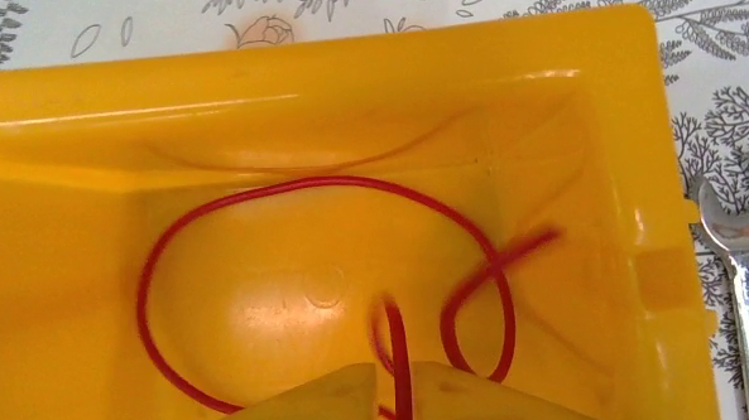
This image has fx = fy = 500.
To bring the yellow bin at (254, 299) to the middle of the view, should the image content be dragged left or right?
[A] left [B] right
[B] right

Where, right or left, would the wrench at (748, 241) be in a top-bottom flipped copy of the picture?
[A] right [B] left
[A] right

